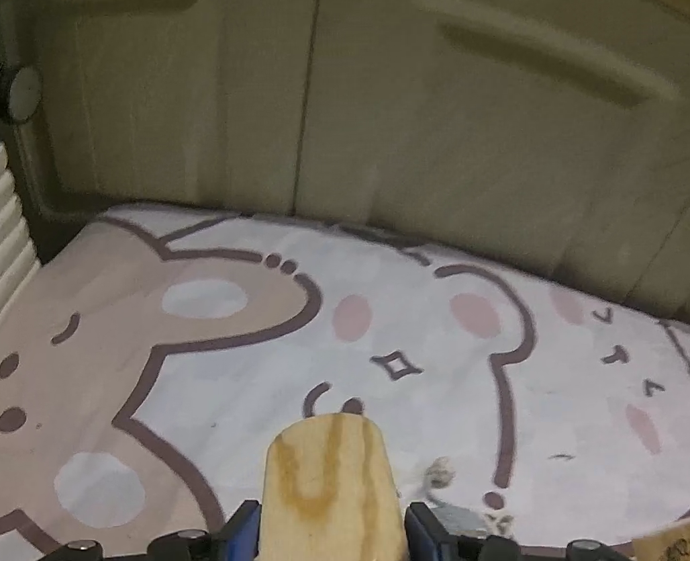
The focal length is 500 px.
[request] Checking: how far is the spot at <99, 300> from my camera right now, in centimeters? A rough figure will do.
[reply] Close to 36 centimeters.
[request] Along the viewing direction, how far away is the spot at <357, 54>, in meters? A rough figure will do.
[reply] The camera is 0.34 meters from the spot at <357, 54>.
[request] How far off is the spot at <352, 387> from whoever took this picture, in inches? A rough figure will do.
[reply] Depth: 13 inches.
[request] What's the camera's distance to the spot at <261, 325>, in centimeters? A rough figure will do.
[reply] Approximately 36 centimeters.
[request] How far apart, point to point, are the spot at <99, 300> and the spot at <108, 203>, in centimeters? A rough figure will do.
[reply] It's about 14 centimeters.
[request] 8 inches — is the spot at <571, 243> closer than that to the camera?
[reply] No.
